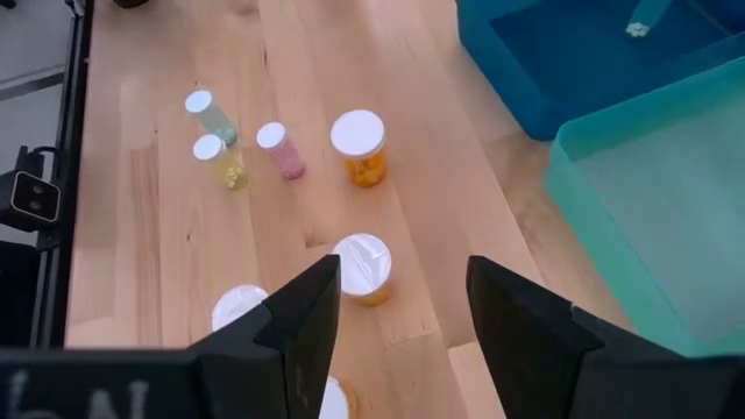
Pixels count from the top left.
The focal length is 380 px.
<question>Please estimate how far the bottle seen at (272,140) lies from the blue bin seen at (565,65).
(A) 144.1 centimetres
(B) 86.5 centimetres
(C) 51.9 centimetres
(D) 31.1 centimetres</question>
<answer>D</answer>
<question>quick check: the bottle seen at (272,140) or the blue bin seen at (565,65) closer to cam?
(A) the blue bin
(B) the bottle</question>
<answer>B</answer>
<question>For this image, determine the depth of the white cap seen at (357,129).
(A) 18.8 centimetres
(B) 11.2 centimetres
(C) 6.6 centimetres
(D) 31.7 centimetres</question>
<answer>D</answer>
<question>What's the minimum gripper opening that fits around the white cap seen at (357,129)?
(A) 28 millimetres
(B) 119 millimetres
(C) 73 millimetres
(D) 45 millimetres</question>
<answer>D</answer>
